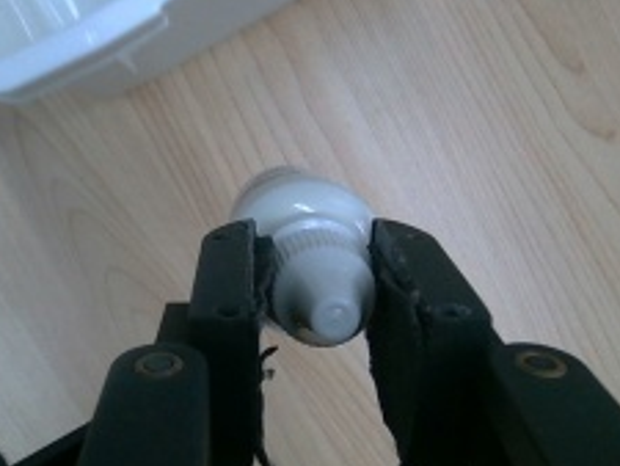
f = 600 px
(1) Locate a small white bottle and estimate the distance from the camera (inches). Answer missing if you can't see it.
Solution: (298, 202), 5 inches
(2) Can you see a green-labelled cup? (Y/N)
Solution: N
